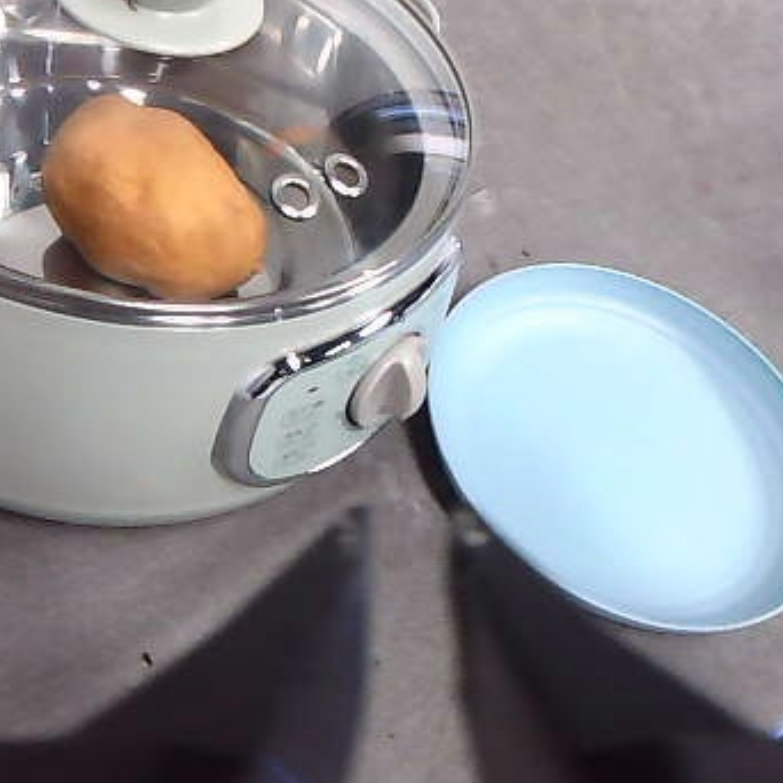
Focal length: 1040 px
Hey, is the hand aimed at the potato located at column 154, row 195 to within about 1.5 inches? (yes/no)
no
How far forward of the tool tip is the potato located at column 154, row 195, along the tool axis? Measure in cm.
24.7
